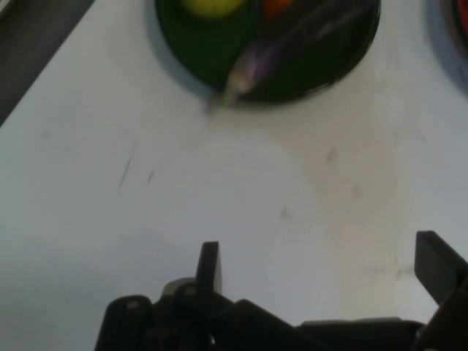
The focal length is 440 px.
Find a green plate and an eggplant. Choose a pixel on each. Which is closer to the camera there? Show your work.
Green plate: at (207, 47), depth ≈ 45.0 cm
Eggplant: at (306, 21), depth ≈ 40.3 cm
Depths: 40.3 < 45.0
Closer: eggplant
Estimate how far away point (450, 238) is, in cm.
42.5
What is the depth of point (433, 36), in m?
0.472
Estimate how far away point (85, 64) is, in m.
0.443
